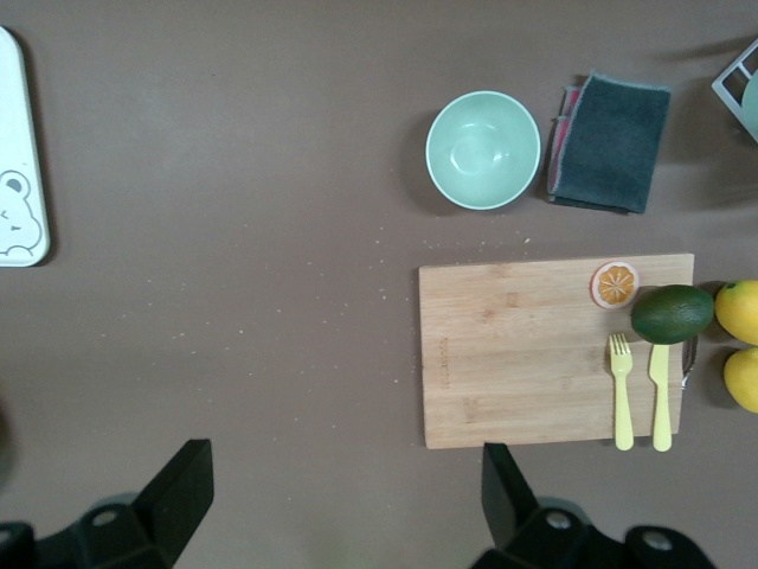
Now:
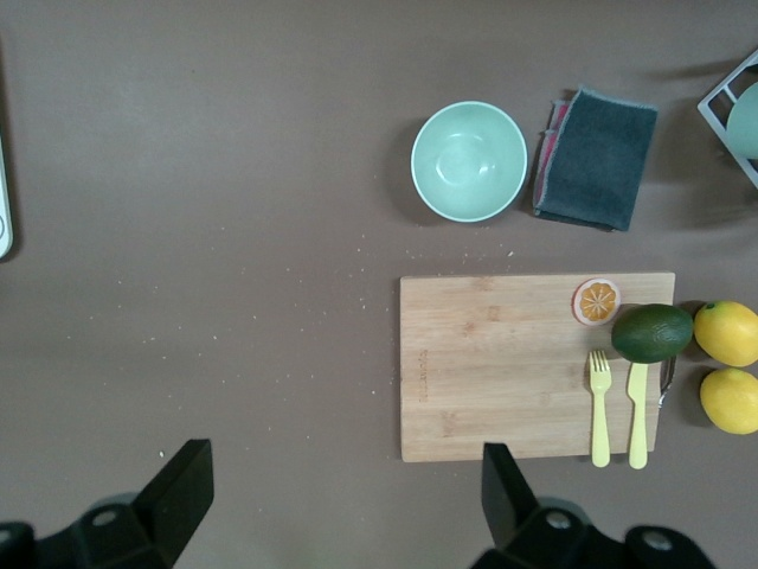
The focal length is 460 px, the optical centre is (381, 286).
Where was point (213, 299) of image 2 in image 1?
[239, 294]
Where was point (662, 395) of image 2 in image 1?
[685, 376]
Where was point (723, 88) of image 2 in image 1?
[737, 65]
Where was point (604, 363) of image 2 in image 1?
[625, 346]
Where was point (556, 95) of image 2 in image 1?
[567, 81]
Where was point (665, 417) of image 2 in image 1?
[688, 399]
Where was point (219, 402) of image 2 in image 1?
[247, 394]
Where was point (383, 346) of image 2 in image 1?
[404, 335]
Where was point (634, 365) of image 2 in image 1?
[655, 347]
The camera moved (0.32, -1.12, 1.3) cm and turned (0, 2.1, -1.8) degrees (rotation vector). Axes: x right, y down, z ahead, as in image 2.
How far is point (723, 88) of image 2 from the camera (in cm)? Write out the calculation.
In image 1: (737, 65)
Lens distortion: small
Without the rotation = (737, 65) rotated by (0, -2.1, 1.8) degrees = (717, 82)
Shift in x = 717 - 723 = -6 px, too small to triangulate
Depth ≈ 50.7 cm
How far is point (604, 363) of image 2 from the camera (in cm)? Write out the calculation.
In image 1: (625, 346)
Lens distortion: small
Without the rotation = (625, 346) rotated by (0, -2.1, 1.8) degrees = (602, 352)
Shift in y = 352 - 363 = -11 px
Pixels from centre = 352 - 286 = 66 px
Depth = (focal length * move down - pixels from centre * move ahead) / shift = (460 * (-1.12) - 66 * 1.3) / (-11) = (-515.2 - 85.8) / (-11) = -601 / (-11) = 54.6 cm
